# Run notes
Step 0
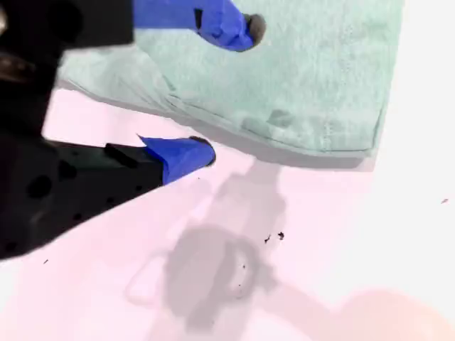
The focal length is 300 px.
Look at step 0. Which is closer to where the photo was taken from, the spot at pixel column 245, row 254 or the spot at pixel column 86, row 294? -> spot at pixel column 245, row 254
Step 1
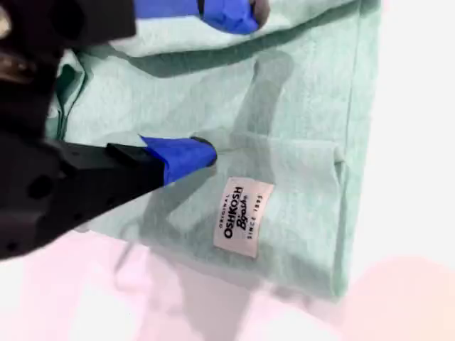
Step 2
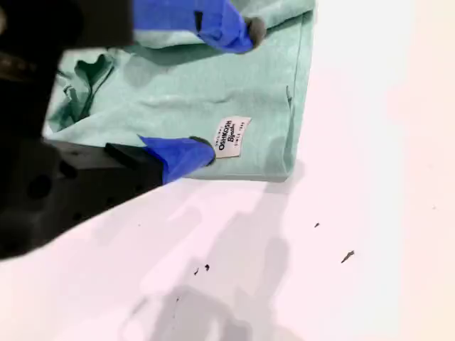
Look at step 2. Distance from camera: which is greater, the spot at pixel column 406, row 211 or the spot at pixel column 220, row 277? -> spot at pixel column 220, row 277
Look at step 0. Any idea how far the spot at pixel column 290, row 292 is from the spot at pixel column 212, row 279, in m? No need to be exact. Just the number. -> 0.04
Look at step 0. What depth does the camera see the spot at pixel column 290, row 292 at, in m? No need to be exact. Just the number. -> 0.13
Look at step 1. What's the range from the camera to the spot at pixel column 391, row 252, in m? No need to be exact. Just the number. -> 0.09
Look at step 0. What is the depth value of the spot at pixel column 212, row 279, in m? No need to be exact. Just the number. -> 0.15
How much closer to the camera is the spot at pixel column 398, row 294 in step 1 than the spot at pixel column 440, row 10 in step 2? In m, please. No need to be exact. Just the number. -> 0.05
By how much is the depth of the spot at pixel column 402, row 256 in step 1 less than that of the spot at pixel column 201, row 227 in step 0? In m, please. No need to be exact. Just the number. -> 0.07
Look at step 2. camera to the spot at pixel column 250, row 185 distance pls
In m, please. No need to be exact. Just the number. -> 0.16
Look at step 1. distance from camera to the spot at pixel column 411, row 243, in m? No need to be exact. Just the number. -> 0.09
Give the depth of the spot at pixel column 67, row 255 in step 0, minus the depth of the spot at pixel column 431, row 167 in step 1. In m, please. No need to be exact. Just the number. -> 0.12
